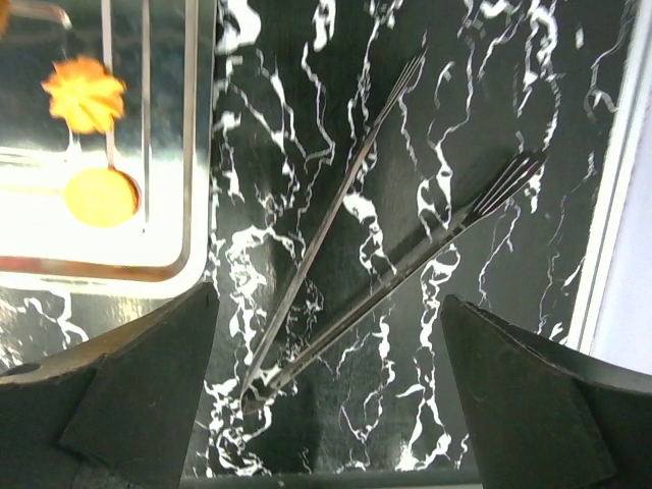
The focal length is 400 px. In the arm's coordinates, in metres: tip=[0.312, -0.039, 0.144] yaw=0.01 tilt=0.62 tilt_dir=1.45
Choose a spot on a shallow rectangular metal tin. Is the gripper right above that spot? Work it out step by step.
Shallow rectangular metal tin: pixel (155, 43)
Spot straight below the gripper: (310, 226)
Error right in the picture: about -0.092 m
Error up in the picture: about 0.118 m
Picture right, in the arm's axes = (cos(yaw), sin(yaw)) = (cos(0.01), sin(0.01)) = (1.000, 0.010)
Picture up, in the arm's axes = (-sin(yaw), cos(yaw)) = (-0.010, 1.000)
Move = error right * picture right + error up * picture up = -0.092 * (1.000, 0.010) + 0.118 * (-0.010, 1.000) = (-0.093, 0.117) m
Goal = tip + move = (0.312, -0.039) + (-0.093, 0.117) = (0.219, 0.078) m
Distance to move = sqrt((-0.093)^2 + 0.117^2) = 0.149 m
Lined up (within 0.02 m)? 0.149 >= 0.02, so no
